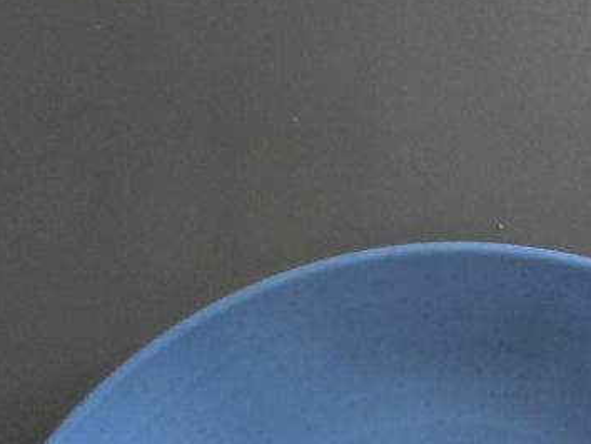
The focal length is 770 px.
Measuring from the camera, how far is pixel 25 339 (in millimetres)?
218

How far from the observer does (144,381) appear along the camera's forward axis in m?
0.177

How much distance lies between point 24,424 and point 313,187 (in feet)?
0.326

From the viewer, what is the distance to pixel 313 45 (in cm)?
22.8

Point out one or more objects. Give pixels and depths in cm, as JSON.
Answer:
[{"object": "plate", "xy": [431, 373], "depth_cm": 18.4}]

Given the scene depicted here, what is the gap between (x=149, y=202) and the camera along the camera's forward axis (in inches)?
8.78

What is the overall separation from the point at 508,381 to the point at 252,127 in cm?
10.1

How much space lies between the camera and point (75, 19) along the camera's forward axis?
9.63 inches

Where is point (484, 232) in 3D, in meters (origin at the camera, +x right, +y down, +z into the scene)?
(0.051, 0.003, 0.203)

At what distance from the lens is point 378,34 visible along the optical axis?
0.226 meters

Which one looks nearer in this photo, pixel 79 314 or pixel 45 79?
pixel 79 314

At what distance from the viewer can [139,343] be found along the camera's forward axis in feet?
0.695

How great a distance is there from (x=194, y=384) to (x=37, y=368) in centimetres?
5.7

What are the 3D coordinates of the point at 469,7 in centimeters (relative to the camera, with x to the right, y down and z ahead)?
(5.0, -6.2, 22.3)

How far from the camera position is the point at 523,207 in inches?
8.00

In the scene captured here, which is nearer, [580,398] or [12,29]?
[580,398]

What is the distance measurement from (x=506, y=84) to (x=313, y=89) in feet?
0.180

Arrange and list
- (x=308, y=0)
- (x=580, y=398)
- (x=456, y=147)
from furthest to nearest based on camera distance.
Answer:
(x=308, y=0) → (x=456, y=147) → (x=580, y=398)
